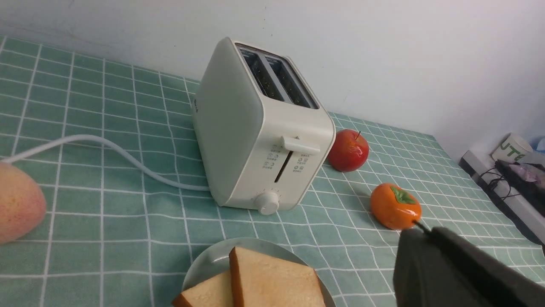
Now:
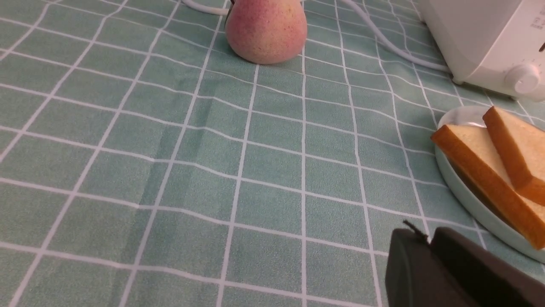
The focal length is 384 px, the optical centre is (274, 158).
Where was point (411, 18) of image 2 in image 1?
[187, 127]
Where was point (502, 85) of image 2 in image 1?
[254, 207]
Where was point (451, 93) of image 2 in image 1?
[214, 217]
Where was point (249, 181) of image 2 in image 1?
out of view
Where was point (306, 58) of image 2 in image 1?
[57, 214]
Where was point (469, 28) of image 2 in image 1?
[221, 162]
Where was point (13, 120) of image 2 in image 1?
out of view
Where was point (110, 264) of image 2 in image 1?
out of view
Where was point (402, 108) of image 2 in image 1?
[159, 254]
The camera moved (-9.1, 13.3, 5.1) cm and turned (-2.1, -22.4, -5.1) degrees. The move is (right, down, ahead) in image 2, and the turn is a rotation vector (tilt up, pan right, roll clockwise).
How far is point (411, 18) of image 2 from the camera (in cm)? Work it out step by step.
In image 1: (187, 127)
Lens distortion: small
With the camera's turn undone = (187, 127) rotated by (2.1, 22.4, 5.1) degrees = (343, 112)
Parallax in y = 112 - 18 = 94 px
Pixels from centre = 112 - 158 = -46 px
Depth = (focal length × move down - pixels from centre × move ahead) / parallax = (384 × 13.3 - (-46) × 5.1) / 94 = (5107.2 - (-234.6)) / 94 = 5341.8 / 94 = 56.8 cm
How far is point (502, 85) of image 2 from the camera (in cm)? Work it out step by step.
In image 1: (254, 207)
Lens distortion: small
With the camera's turn undone = (254, 207) rotated by (2.1, 22.4, 5.1) degrees = (405, 200)
Parallax in y = 200 - 85 = 115 px
Pixels from centre = 200 - 158 = 42 px
Depth = (focal length × move down - pixels from centre × move ahead) / parallax = (384 × 13.3 - 42 × 5.1) / 115 = (5107.2 - 214.2) / 115 = 4893 / 115 = 42.5 cm
